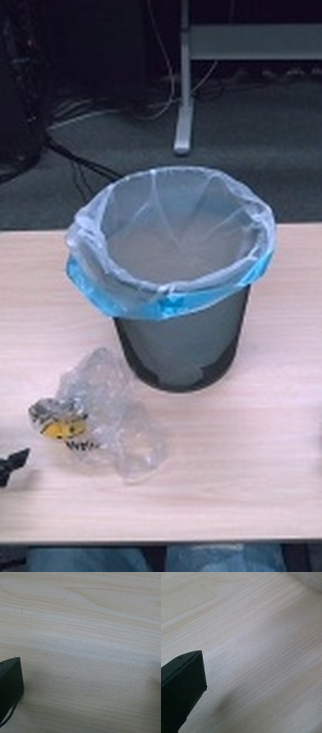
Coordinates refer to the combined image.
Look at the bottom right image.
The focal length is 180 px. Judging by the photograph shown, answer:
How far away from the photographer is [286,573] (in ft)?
0.51

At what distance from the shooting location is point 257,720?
0.10 metres

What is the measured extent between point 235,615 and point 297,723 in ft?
0.30

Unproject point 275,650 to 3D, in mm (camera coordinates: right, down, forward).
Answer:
(24, -1, 122)

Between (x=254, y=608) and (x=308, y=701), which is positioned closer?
(x=308, y=701)

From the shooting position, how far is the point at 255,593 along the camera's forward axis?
0.15 meters

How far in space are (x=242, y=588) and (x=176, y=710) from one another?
115 millimetres

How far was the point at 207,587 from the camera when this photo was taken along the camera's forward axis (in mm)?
158

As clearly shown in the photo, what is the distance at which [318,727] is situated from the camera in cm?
9.6

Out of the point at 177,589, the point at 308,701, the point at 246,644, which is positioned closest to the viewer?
the point at 308,701

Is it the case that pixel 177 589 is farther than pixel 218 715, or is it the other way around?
pixel 177 589

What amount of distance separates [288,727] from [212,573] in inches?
5.65

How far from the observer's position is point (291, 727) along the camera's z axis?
9.9 centimetres

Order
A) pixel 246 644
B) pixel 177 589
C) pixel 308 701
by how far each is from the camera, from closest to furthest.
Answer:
pixel 308 701, pixel 246 644, pixel 177 589

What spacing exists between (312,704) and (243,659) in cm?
5.4

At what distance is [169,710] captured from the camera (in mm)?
68

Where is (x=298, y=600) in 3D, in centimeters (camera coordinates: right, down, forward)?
(4.7, -4.4, 14.0)

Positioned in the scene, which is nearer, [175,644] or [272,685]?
[272,685]

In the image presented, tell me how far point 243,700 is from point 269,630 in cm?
5.4

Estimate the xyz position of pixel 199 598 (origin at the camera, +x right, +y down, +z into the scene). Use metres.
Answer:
(-0.034, -0.045, 0.153)

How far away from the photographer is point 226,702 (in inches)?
4.37

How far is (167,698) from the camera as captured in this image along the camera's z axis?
6.7cm

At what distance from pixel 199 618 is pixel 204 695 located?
6.1cm
